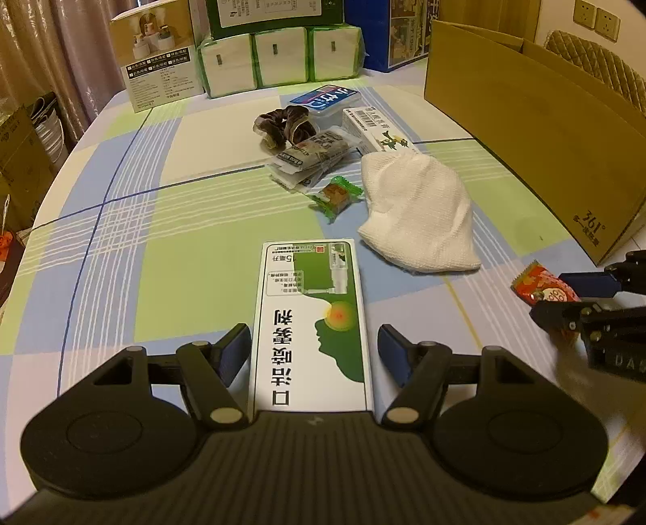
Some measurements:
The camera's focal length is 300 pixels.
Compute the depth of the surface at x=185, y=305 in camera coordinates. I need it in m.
0.193
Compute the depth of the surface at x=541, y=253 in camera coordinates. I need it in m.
0.209
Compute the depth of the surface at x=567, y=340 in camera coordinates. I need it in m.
0.155
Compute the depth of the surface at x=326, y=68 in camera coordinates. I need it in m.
0.422
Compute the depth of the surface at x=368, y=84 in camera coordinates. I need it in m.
0.428
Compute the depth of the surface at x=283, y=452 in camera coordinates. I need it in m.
0.050
